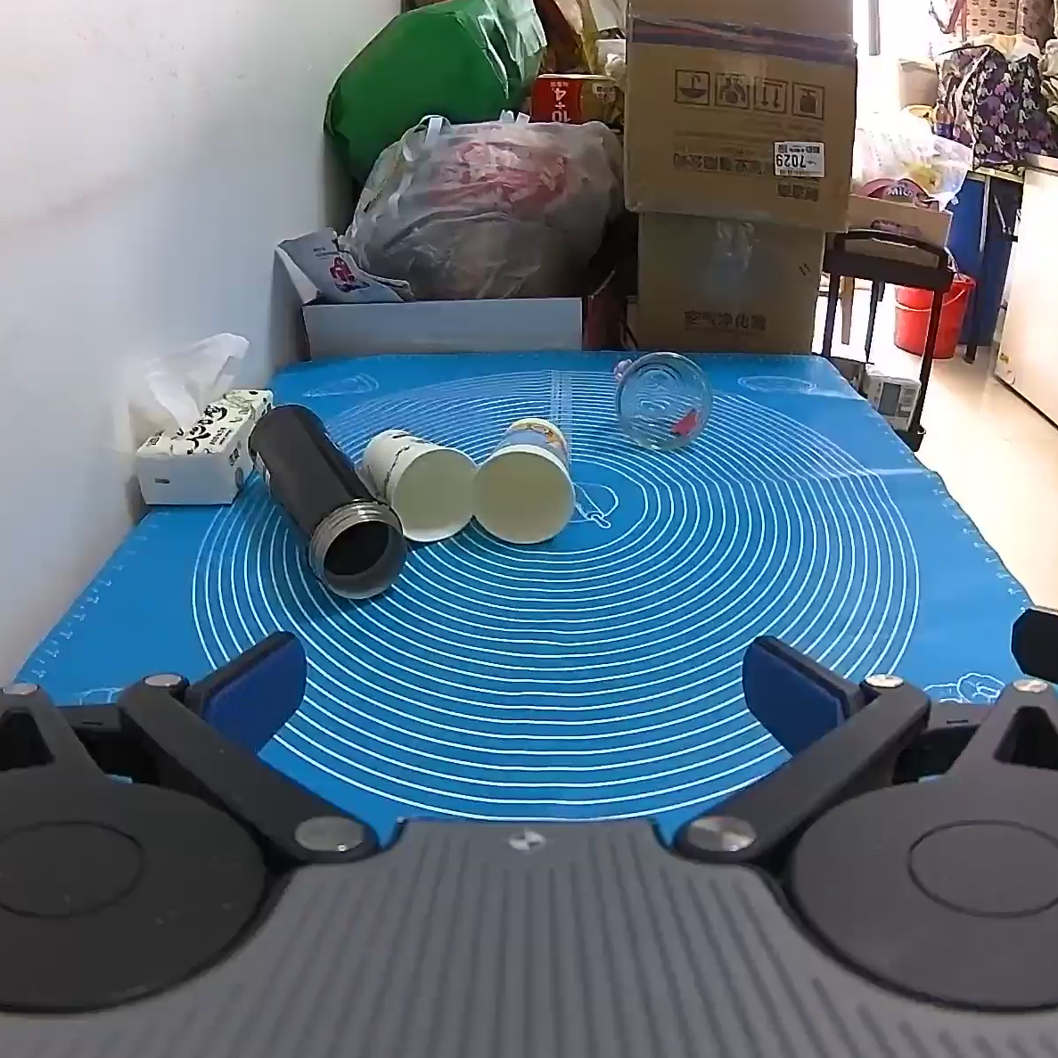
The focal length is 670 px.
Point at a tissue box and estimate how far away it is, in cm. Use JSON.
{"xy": [201, 464], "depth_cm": 50.4}
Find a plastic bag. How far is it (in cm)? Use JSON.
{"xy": [504, 207], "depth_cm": 81.2}
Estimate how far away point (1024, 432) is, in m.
1.652
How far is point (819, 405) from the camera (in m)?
0.663
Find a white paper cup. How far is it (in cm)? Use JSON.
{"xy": [523, 484], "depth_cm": 45.0}
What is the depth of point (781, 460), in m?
0.561
